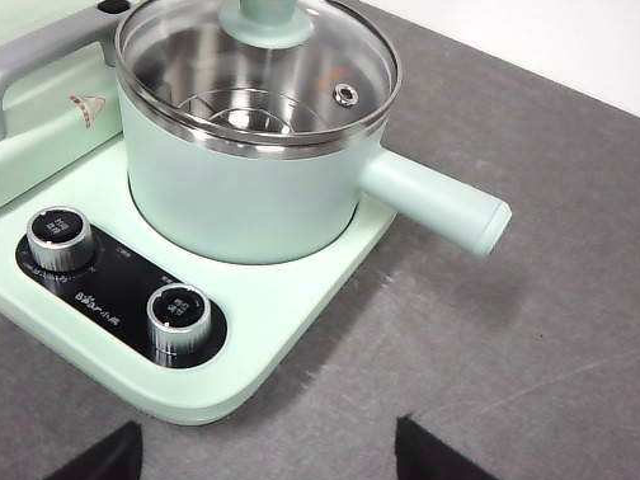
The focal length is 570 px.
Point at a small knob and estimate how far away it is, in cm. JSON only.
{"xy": [59, 233], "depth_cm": 31.2}
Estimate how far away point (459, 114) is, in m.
0.57
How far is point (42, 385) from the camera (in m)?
0.34
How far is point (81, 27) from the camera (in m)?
0.35
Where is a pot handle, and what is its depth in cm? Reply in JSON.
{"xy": [470, 217], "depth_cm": 29.9}
